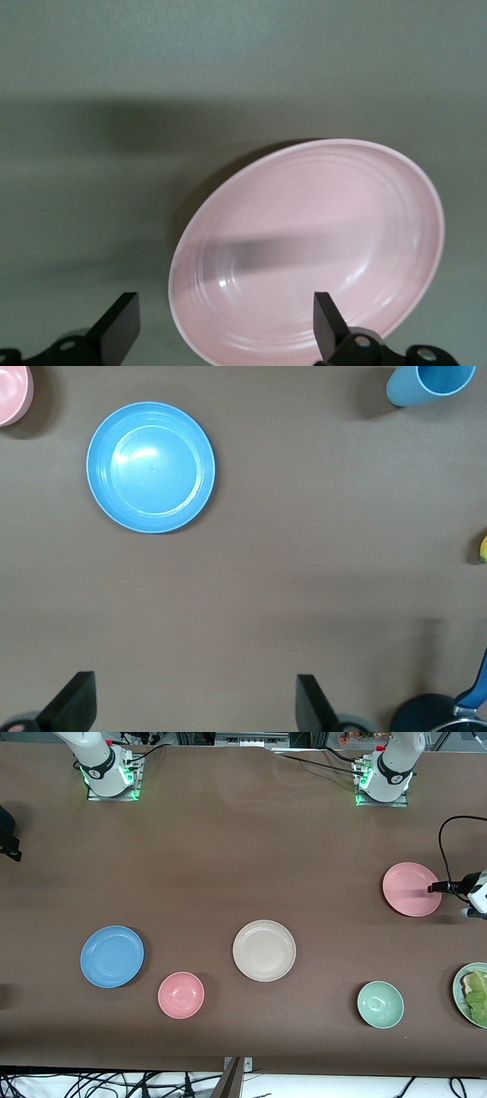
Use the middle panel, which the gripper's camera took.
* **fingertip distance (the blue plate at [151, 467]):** 17.4 inches
